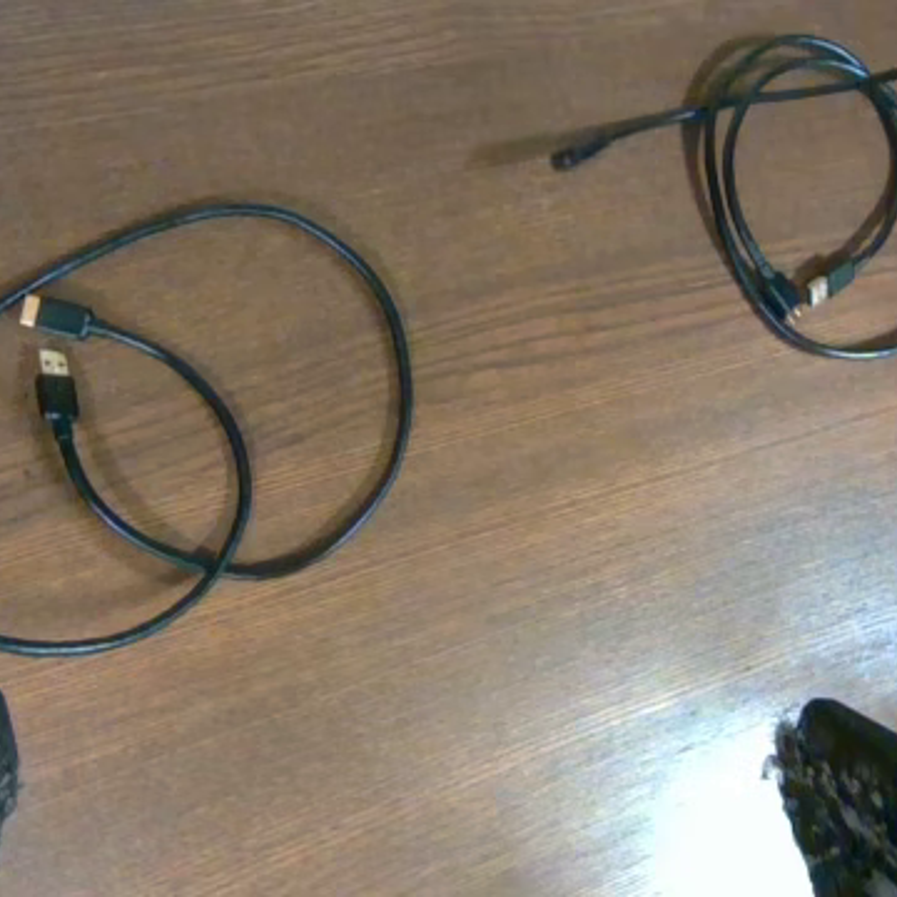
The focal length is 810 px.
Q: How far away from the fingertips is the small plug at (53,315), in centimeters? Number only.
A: 30.5
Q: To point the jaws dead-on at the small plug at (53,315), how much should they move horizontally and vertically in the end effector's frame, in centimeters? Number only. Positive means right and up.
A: [-15.5, -2.7]
